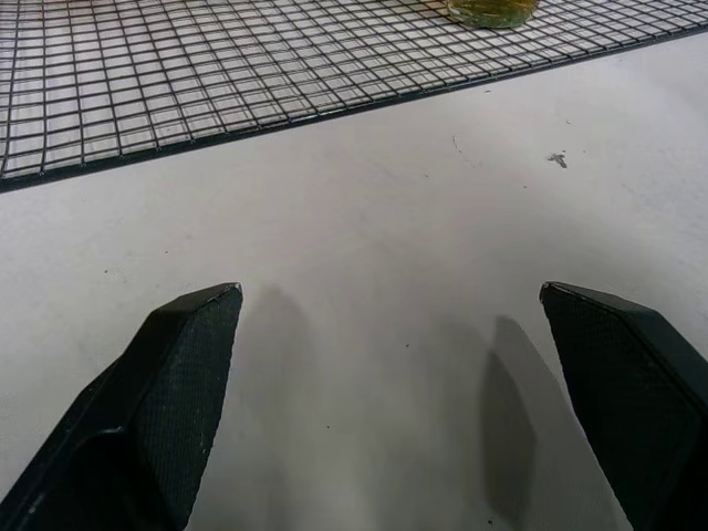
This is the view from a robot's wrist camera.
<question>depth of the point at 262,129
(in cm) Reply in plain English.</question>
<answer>Along the camera's viewing axis, the point at 262,129 is 16.4 centimetres out.</answer>
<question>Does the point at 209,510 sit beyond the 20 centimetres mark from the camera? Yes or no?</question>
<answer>no</answer>
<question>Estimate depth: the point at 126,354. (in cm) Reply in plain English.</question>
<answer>The distance from the camera to the point at 126,354 is 6.7 centimetres.</answer>
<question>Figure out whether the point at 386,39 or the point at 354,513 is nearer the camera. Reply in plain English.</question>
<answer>When the point at 354,513 and the point at 386,39 are compared by distance to the camera, the closer is the point at 354,513.</answer>
